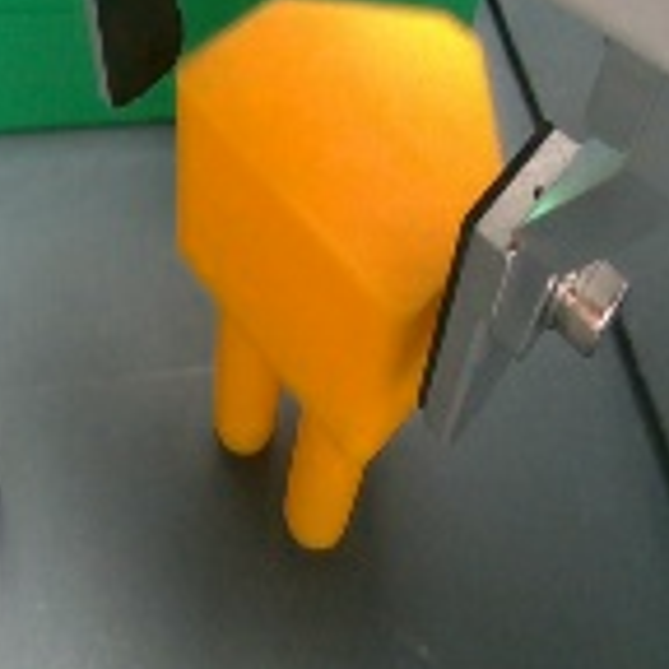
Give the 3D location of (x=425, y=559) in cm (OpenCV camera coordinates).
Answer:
(2.6, 5.0, 21.8)

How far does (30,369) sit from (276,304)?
4.41 inches

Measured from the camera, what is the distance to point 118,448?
215mm

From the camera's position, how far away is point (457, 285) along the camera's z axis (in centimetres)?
12.9

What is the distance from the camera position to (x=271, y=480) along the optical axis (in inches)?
8.66

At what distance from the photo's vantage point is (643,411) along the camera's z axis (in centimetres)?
25.6

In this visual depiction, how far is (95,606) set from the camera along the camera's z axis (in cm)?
19.3

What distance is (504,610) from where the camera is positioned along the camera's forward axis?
21.5 centimetres

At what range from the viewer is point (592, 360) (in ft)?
0.86

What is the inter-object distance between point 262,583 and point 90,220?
11.8 centimetres

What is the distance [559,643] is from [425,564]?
4.0cm

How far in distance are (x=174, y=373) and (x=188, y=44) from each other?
9.4 cm

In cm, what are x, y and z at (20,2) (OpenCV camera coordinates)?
(-10.6, -8.4, 23.4)

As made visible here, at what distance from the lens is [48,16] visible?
0.24 metres

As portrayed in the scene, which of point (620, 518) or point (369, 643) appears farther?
point (620, 518)

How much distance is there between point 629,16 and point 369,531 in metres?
0.17

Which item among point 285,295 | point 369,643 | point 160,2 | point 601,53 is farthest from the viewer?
point 601,53

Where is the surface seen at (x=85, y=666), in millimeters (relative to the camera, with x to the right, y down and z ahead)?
(-66, 67, 186)

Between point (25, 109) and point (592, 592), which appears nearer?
point (592, 592)

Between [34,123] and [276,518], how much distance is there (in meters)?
0.15

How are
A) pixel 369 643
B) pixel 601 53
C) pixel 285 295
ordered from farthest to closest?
pixel 601 53 → pixel 369 643 → pixel 285 295

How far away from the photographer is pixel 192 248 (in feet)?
0.54

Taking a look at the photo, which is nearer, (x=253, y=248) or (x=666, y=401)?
(x=253, y=248)
